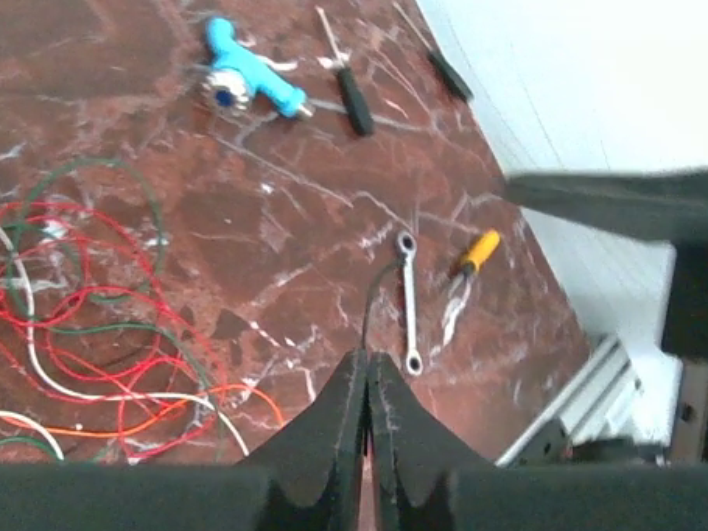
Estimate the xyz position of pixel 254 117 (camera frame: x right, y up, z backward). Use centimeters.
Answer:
(-8.4, 12.4, -52.0)

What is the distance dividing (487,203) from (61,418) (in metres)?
0.502

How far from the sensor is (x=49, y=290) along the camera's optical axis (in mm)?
368

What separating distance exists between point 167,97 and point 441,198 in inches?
11.75

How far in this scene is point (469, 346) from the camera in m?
0.594

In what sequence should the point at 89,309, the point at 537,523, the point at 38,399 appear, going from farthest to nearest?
the point at 89,309 > the point at 38,399 > the point at 537,523

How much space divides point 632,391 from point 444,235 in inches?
13.80

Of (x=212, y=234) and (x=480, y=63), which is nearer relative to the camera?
(x=212, y=234)

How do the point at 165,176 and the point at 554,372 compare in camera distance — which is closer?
the point at 165,176

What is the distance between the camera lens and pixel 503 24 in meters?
0.738

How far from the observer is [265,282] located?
46.9 centimetres

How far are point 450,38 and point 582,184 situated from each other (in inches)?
26.91

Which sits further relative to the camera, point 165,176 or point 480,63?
point 480,63

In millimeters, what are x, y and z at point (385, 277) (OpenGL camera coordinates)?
(29, -12, -553)

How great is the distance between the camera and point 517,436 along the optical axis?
59.3 centimetres

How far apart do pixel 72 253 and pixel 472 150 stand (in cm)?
47.7

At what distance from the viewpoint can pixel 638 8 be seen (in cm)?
64.0

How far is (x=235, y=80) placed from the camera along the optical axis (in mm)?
468

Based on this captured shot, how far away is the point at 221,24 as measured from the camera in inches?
20.04

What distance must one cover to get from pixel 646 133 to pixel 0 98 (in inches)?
24.58

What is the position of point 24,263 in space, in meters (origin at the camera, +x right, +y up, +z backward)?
(-0.196, 0.001, -0.365)

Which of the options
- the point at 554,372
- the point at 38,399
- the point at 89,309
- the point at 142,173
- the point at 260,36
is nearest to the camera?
the point at 38,399

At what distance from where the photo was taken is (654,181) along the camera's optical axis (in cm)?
15.5
